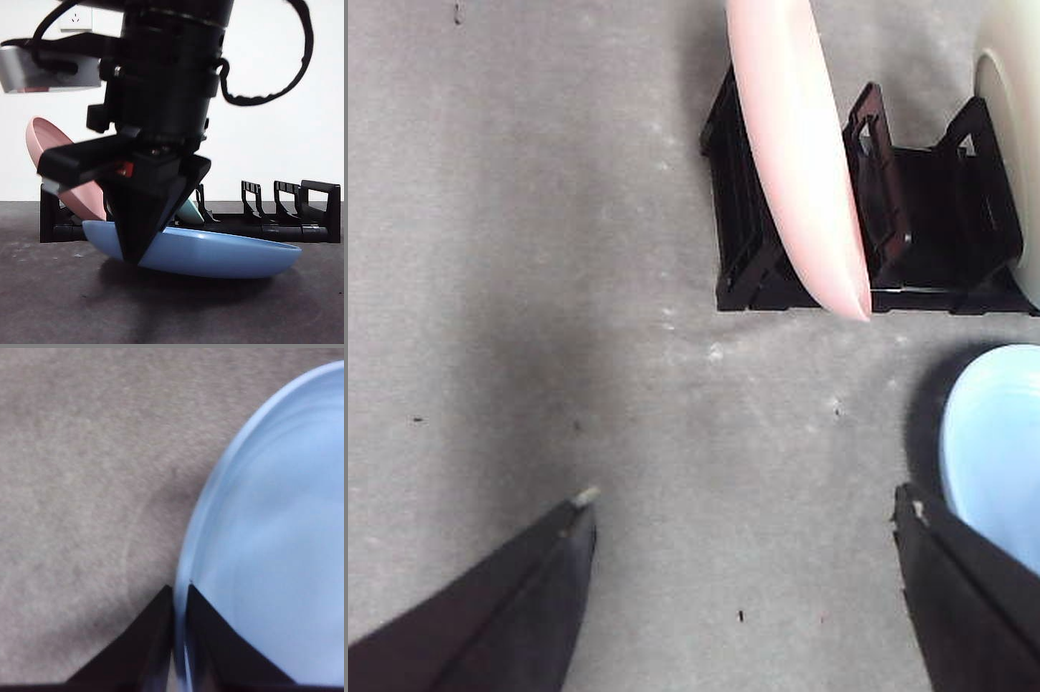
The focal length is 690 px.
Operator: Compare the depth of the pink plate located at 796,144 and point 923,118. Which is farther?
Robot: point 923,118
Operator: Measure the straight-line distance from the pink plate located at 796,144 to point 923,118.
Robot: 25.7 centimetres
Operator: Give the depth of point 875,534 relative to the camera.
Robot: 37.2 centimetres
Operator: what depth is point 651,645 at
Robot: 32.7 centimetres
